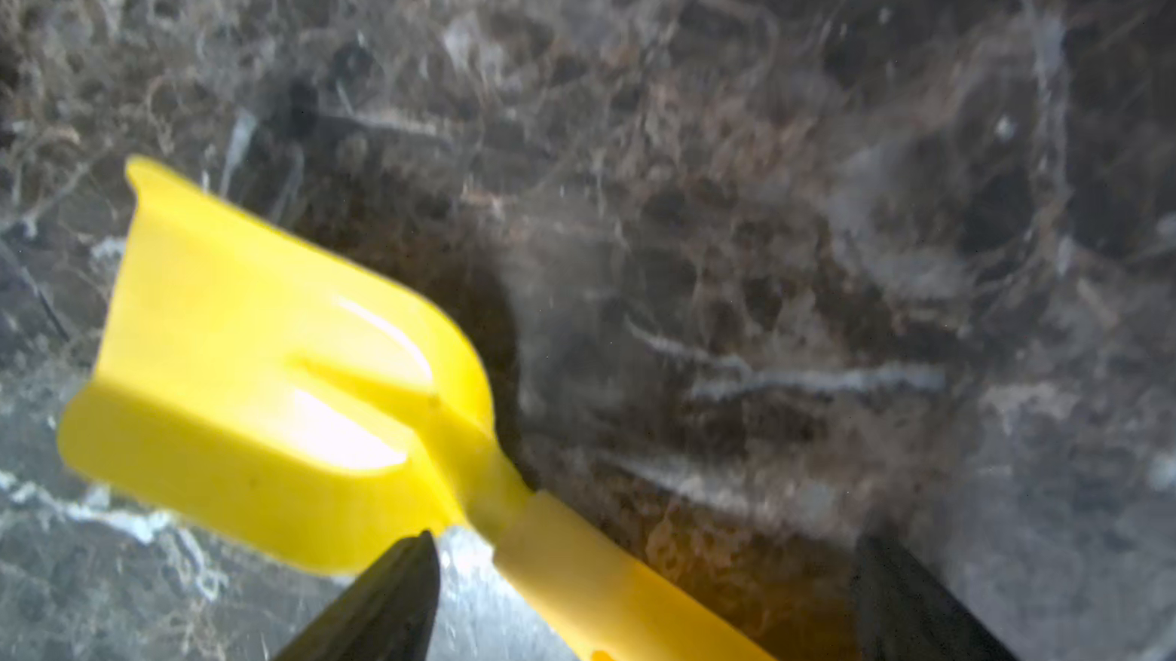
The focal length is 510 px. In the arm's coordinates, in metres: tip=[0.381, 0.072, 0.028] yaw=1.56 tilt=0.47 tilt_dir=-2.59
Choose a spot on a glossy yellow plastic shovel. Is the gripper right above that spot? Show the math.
Glossy yellow plastic shovel: at (273, 365)
Spot straight below the gripper: (659, 512)
Offset right in the image ≈ -0.085 m
Offset up in the image ≈ 0.028 m
Image right, in the arm's axes = (cos(yaw), sin(yaw)) = (cos(1.56), sin(1.56)) = (0.011, 1.000)
Image up, in the arm's axes = (-sin(yaw), cos(yaw)) = (-1.000, 0.011)
Move = offset right * image right + offset up * image up = -0.085 * (0.011, 1.000) + 0.028 * (-1.000, 0.011) = (-0.029, -0.085) m
Goal = tip + move = (0.381, 0.072) + (-0.029, -0.085) = (0.352, -0.013) m
Distance to move = sqrt((-0.029)^2 + (-0.085)^2) = 0.090 m
Lined up (within 0.02 m)? 0.090 >= 0.02, so no
